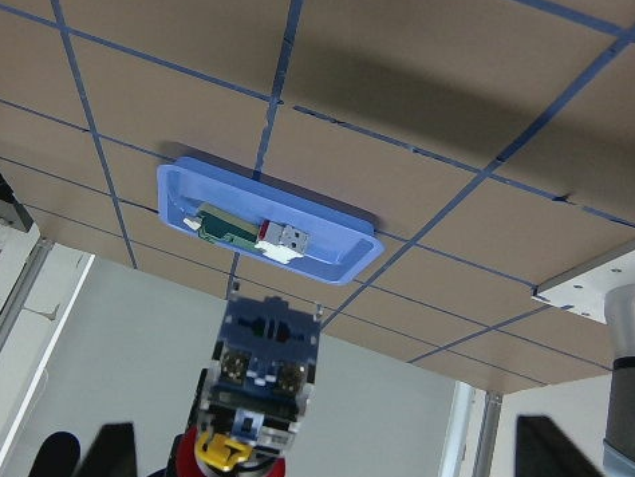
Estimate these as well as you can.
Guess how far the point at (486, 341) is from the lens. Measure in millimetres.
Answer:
about 1229 mm
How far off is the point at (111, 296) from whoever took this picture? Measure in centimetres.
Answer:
about 247.9 cm
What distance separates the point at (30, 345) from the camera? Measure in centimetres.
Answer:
about 241.7 cm
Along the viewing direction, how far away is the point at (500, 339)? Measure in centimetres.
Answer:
about 119.8 cm
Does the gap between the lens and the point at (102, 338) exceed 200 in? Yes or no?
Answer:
no
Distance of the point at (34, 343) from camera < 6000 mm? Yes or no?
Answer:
yes
